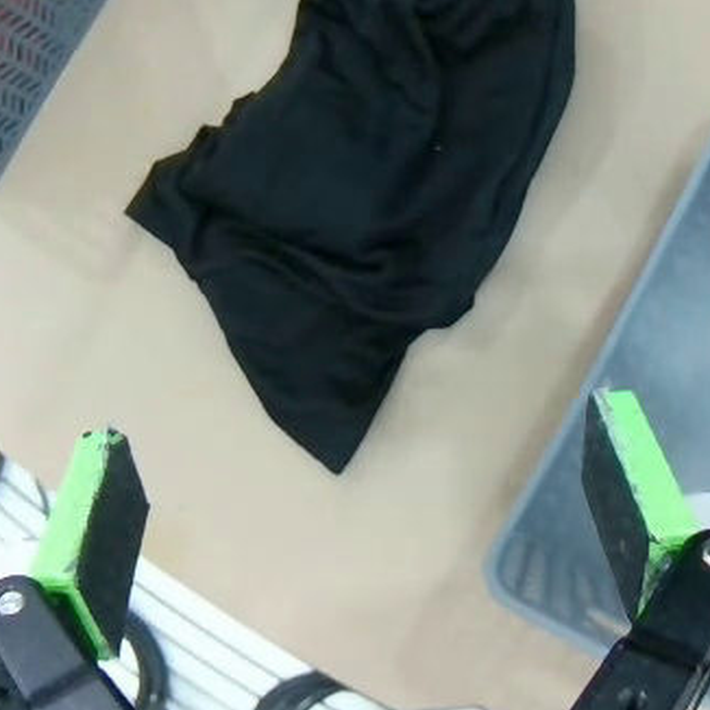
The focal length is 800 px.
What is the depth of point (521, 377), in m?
0.51
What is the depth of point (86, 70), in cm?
58.3
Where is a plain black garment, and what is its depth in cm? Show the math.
Position in the image: (340, 218)
Edge pixels: (275, 77), (502, 246)
Apparent span = √((502 - 275)² + (246 - 77)²) = 283 px
Real span ≈ 18.9 cm
Distance from the camera = focal length × real span / apparent span = 800 × 18.9 / 283 = 53.4 cm
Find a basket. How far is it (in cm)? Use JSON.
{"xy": [44, 1], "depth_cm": 52.0}
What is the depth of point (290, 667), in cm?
64.1
